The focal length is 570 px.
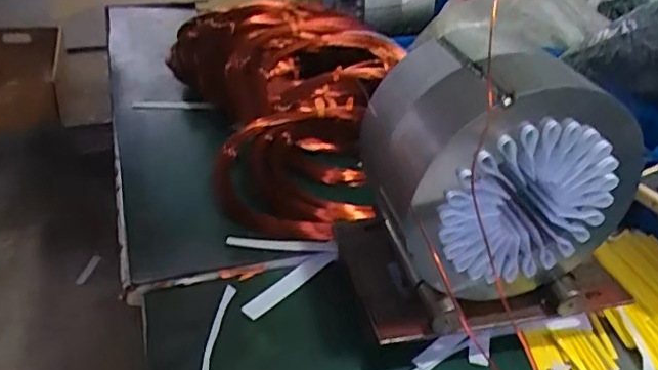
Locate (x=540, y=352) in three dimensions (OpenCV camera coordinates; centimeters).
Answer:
(15.3, 12.1, 41.5)

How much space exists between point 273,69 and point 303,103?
0.329 feet

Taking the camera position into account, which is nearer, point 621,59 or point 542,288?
point 542,288

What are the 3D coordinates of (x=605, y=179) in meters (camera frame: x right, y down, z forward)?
(0.172, -0.003, 0.356)

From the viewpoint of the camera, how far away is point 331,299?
45.1 cm

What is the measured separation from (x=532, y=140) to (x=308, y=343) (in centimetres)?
21.4

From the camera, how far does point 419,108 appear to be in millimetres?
361

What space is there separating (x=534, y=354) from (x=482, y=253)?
0.340ft

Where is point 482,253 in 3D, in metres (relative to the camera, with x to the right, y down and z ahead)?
(0.098, 0.044, 0.366)

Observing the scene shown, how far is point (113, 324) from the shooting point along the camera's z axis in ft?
5.22

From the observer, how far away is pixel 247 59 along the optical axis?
0.67 meters

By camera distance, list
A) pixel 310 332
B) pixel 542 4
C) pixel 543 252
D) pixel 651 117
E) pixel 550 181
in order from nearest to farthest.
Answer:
pixel 550 181 < pixel 543 252 < pixel 310 332 < pixel 651 117 < pixel 542 4

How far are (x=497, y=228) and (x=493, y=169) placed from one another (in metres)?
0.04

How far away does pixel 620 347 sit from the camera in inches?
16.79

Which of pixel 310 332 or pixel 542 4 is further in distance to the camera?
pixel 542 4

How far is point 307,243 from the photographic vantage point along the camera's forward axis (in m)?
0.48

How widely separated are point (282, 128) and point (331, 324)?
0.735 feet

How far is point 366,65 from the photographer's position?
70.8cm

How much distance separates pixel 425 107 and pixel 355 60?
1.173 feet

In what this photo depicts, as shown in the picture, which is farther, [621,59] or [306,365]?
[621,59]

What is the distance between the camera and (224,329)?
0.42 m

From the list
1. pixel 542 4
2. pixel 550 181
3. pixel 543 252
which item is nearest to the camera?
pixel 550 181

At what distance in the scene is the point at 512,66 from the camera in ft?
1.14
